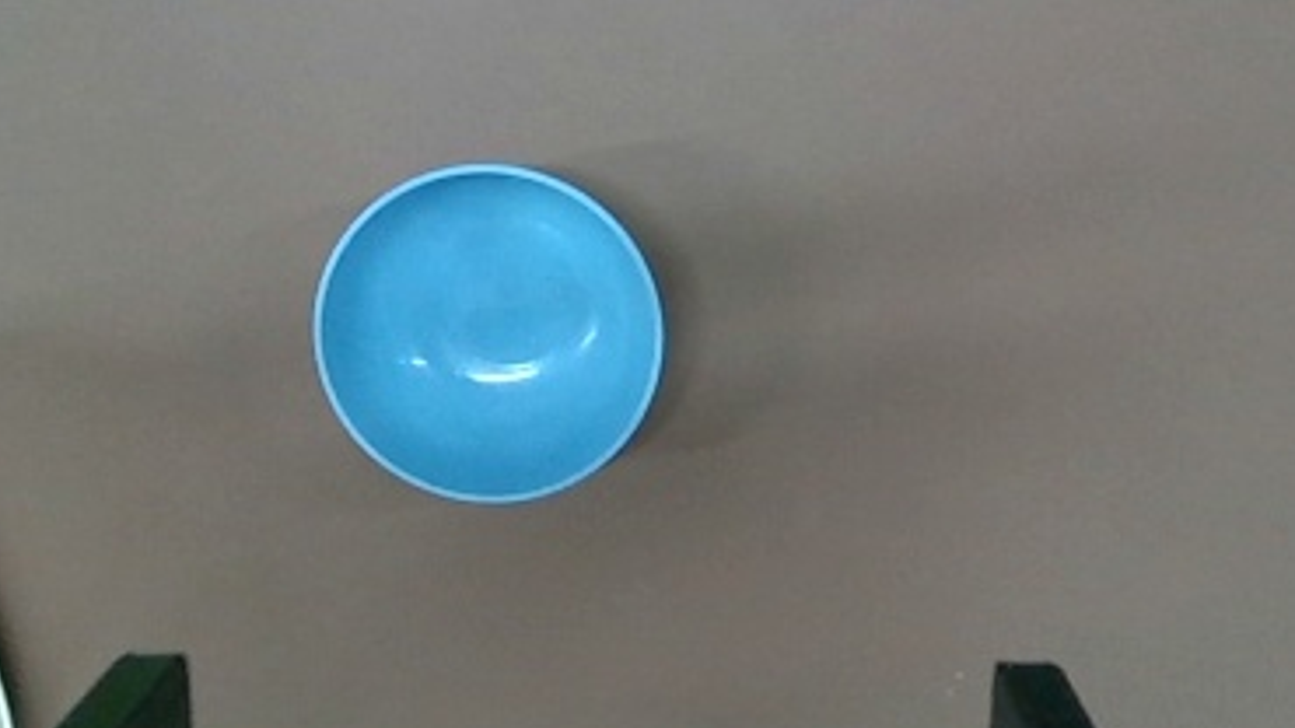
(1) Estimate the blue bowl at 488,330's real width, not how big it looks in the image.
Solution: 138 mm.
